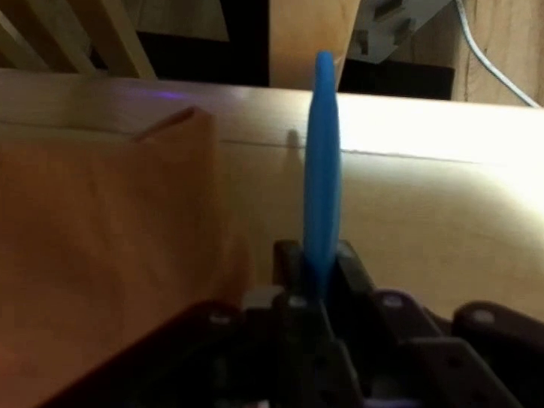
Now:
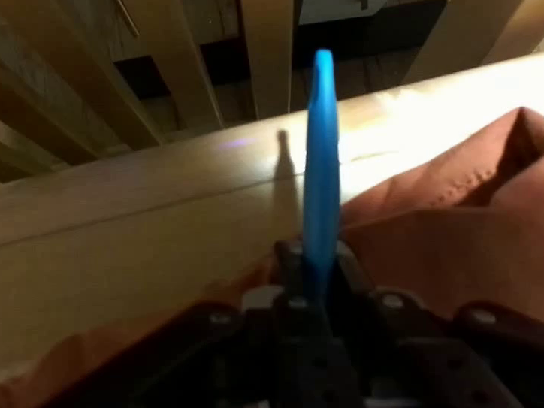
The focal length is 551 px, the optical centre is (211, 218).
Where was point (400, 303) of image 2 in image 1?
on the gripper
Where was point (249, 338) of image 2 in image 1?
on the gripper
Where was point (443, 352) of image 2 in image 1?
on the gripper
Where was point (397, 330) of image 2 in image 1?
on the gripper
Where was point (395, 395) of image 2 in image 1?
on the gripper
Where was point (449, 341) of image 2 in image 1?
on the gripper
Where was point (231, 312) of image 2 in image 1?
on the gripper
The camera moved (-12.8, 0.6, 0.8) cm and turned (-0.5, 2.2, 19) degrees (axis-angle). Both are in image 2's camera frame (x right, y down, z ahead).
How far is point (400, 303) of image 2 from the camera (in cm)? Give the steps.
In image 1: it moves with the camera, so can't triangulate
Depth by eye ~ 12.7 cm
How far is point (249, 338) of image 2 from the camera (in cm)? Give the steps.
In image 1: it moves with the camera, so can't triangulate
Depth by eye ~ 12.1 cm
